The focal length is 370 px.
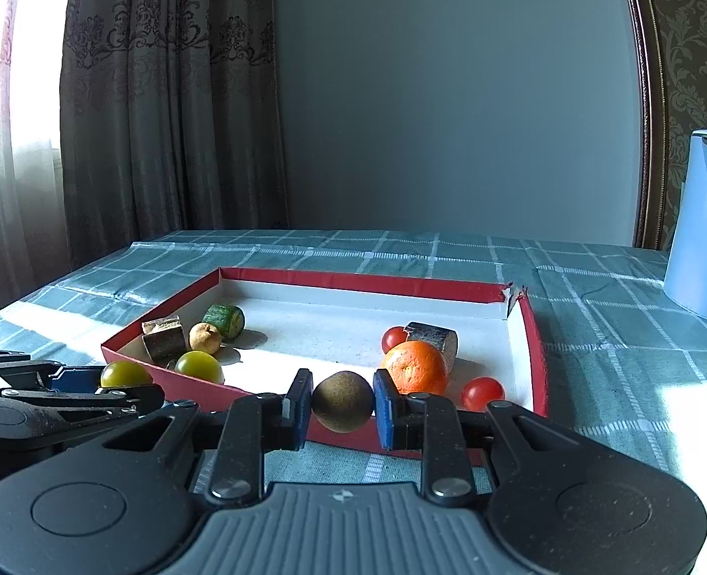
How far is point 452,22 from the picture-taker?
0.92 metres

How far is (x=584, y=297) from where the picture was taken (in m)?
0.38

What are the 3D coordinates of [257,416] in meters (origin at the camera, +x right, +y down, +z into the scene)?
(-0.022, 0.030, 0.082)

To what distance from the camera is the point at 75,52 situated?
0.65 metres

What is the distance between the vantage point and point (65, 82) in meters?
0.62

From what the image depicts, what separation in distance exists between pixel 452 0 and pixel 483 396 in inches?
47.04

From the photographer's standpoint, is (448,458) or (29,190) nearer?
(448,458)

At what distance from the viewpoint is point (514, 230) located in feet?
3.50

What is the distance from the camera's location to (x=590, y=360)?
26.7cm

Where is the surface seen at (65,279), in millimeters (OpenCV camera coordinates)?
(-489, -14, 503)

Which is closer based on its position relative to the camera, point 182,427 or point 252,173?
point 182,427

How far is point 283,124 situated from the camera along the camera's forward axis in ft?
4.40

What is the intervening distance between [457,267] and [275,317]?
0.840ft

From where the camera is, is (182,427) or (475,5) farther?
(475,5)

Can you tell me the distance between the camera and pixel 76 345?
31.2 cm

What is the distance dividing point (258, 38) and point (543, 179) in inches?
44.81

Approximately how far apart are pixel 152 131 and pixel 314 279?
79.9 cm
